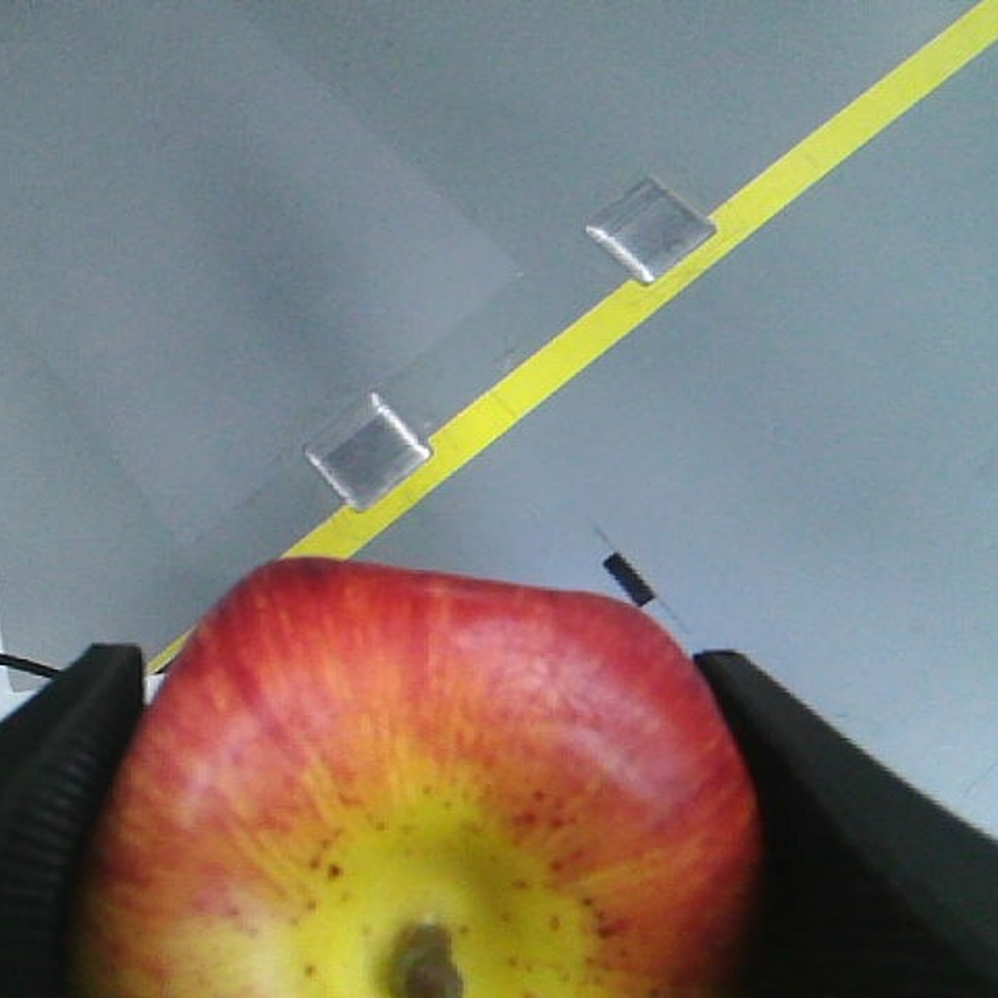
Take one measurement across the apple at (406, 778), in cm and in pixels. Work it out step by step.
Physical span ≈ 6.0 cm
Edge pixels: (117, 778), (747, 778)
Span in pixels = 747 − 117 = 630 px
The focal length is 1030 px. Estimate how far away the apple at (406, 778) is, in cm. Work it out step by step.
Depth = focal length × physical span / span in pixels = 1030 × 6.0 / 630 = 9.8 cm
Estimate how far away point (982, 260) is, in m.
1.278
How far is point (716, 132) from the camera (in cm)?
140.4
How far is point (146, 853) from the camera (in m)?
0.093
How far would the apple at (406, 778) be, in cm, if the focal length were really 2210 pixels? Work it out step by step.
Depth = focal length × physical span / span in pixels = 2210 × 6.0 / 630 = 21.0 cm
